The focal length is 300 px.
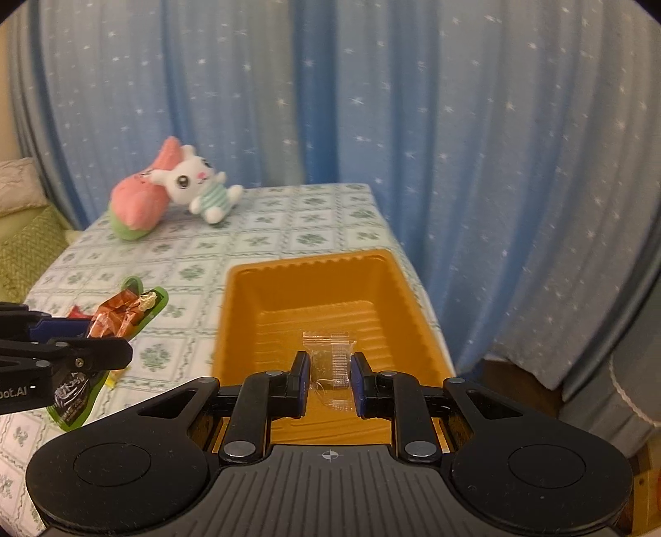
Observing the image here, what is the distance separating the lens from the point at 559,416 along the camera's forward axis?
36.68 inches

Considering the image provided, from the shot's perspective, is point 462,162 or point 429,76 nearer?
point 429,76

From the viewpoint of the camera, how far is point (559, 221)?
2.496 feet

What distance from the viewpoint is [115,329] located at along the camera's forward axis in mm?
152

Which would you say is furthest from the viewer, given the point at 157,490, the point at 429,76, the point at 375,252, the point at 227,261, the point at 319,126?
the point at 319,126

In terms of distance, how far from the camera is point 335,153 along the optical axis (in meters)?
0.802

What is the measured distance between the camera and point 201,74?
67.5 centimetres

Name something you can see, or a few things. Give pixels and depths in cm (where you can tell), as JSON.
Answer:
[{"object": "orange tray", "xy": [243, 322], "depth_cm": 36.2}, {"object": "small clear packet", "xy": [331, 355]}]

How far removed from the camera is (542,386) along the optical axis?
1.071 metres

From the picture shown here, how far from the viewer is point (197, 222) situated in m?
0.637

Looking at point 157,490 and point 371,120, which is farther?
point 371,120

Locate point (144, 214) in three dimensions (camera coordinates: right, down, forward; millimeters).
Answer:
(-372, -145, 535)

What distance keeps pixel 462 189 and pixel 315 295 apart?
582mm

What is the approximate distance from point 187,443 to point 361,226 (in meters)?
0.564

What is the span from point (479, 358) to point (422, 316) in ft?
3.371

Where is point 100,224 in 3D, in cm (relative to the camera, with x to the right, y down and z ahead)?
(-65.2, -17.6, 69.3)

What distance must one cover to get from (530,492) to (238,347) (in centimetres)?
31.7

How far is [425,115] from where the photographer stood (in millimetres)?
691
